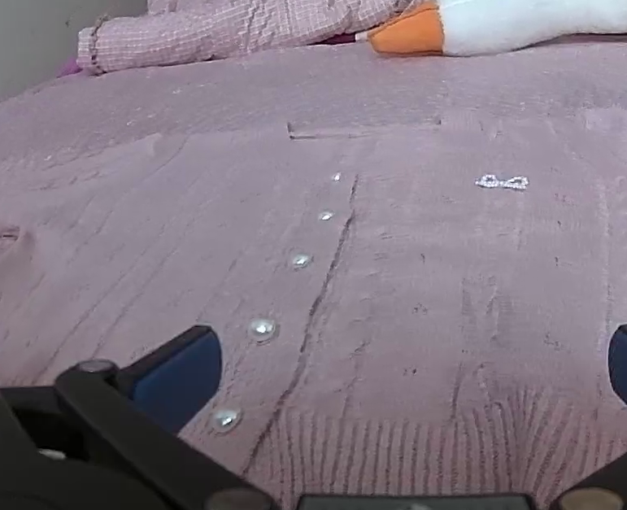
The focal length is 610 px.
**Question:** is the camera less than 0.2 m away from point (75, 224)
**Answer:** no

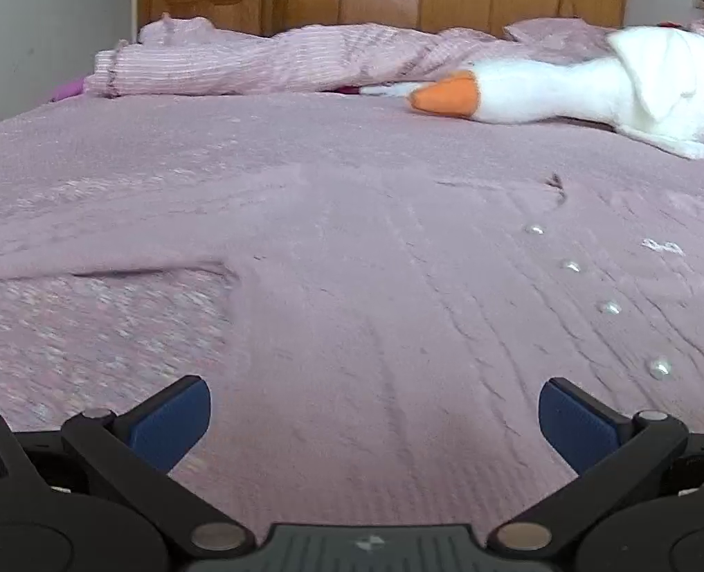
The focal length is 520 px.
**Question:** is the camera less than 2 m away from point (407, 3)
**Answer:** no

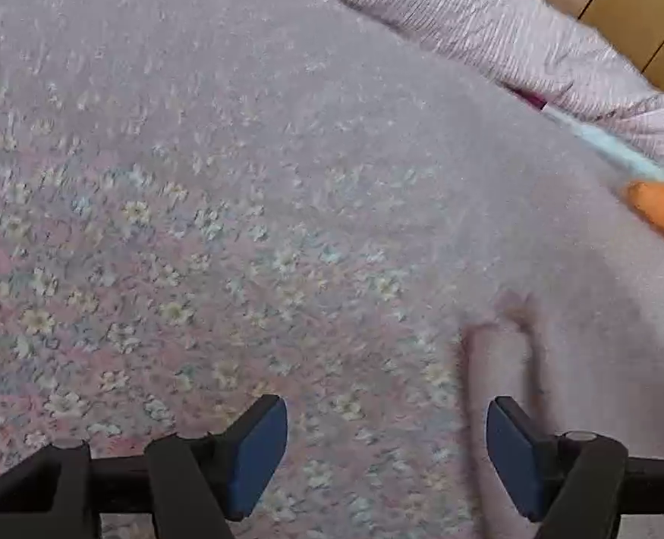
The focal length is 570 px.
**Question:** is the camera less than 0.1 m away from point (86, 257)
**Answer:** no

